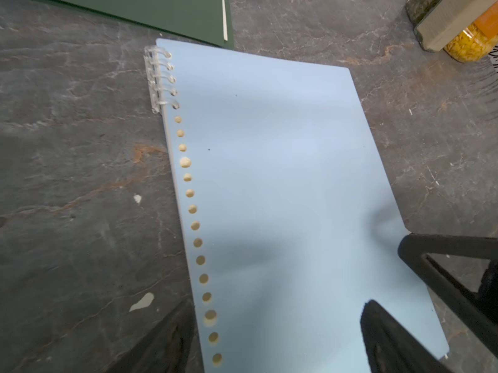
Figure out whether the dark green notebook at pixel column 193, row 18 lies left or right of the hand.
Pretty sure it's left.

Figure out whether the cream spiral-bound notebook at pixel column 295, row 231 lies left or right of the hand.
Pretty sure it's right.

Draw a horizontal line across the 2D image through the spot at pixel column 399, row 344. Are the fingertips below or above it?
The fingertips appear above the spot at pixel column 399, row 344 in the 2D image.

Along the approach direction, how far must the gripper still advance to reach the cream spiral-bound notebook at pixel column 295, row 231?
It's 61mm.

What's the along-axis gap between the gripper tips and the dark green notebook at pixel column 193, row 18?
The dark green notebook at pixel column 193, row 18 is 153mm ahead.

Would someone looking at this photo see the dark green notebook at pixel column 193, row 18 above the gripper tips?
Yes.

